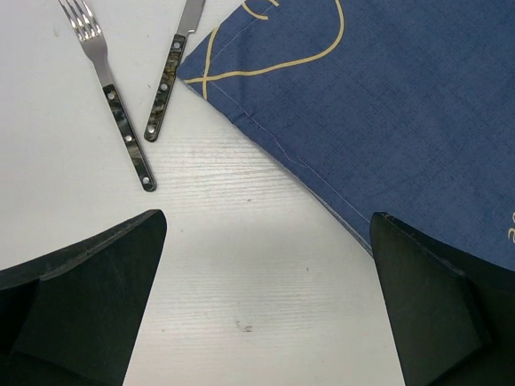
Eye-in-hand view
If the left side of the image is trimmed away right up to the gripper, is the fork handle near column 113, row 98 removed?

Yes.

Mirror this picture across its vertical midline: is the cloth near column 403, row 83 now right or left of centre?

Left.

